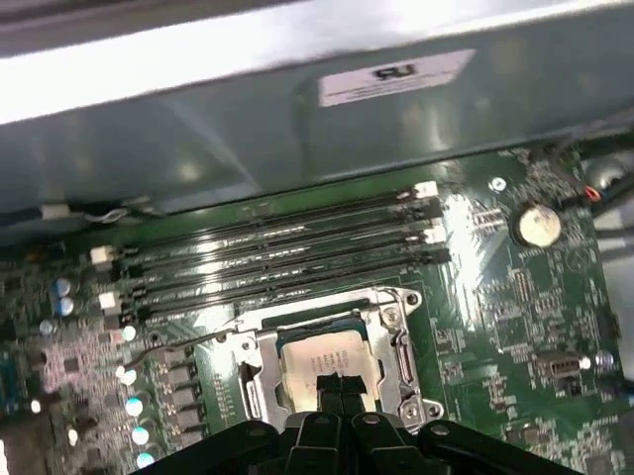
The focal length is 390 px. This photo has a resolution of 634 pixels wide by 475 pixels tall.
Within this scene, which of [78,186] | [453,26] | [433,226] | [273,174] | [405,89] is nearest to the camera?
[453,26]

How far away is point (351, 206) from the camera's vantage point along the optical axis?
0.189 meters

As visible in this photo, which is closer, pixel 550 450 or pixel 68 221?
pixel 68 221

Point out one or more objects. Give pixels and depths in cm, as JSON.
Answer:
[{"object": "cpu", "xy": [317, 359], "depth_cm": 18.4}, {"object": "case wall", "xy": [298, 119], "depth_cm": 9.6}, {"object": "coin battery", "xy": [535, 226], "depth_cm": 18.7}]

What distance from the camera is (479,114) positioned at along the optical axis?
12.5cm

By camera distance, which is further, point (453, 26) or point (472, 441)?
point (472, 441)

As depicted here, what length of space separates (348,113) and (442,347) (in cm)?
13.8

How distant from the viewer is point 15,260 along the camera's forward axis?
191 mm

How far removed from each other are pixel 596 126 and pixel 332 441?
19.3 centimetres

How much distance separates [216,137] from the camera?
3.89 inches

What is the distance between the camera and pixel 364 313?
7.30 inches

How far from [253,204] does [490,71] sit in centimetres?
12.7

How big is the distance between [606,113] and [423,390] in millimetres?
148

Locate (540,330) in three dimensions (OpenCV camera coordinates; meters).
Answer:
(0.111, 0.044, 0.193)

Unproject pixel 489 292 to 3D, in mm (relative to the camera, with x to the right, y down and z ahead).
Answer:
(85, 25, 193)

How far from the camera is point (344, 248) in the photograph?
0.190 metres

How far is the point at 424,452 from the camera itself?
4.12 inches

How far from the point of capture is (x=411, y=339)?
0.629 feet
